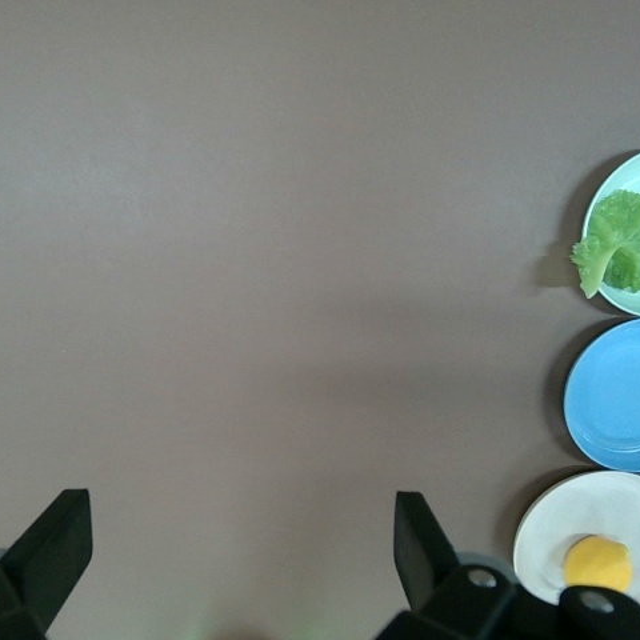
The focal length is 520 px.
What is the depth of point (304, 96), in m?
0.590
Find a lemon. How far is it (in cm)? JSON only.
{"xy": [598, 560], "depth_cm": 65.5}
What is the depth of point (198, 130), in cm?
59.4
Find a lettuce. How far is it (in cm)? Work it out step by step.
Pixel: (634, 250)
Opposite edges: (627, 191), (634, 291)
Size in the image = sqrt((634 - 627)**2 + (291 - 191)**2) = 100 px
Actual size ~ 11.9 cm
Distance = focal length * actual size / size in the image = 520 * 11.9 / 100 = 61.9 cm
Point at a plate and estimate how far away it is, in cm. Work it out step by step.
Pixel: (631, 394)
Opposite edges: (630, 320), (630, 471)
Size in the image = 471 - 320 = 151 px
Actual size ~ 19.7 cm
Distance = focal length * actual size / size in the image = 520 * 19.7 / 151 = 67.8 cm
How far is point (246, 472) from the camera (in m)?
0.668
